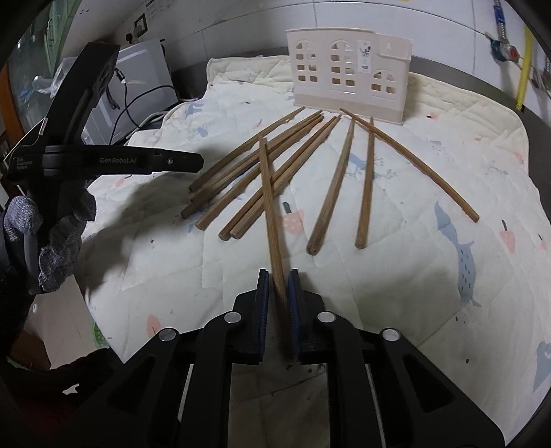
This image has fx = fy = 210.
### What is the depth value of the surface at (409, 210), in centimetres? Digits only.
14.8

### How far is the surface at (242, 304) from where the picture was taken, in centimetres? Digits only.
8.9

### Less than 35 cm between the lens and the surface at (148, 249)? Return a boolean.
True

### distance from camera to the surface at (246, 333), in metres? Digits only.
0.072

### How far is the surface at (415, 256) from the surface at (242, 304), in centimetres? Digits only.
11.5

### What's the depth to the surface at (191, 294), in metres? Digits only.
0.126

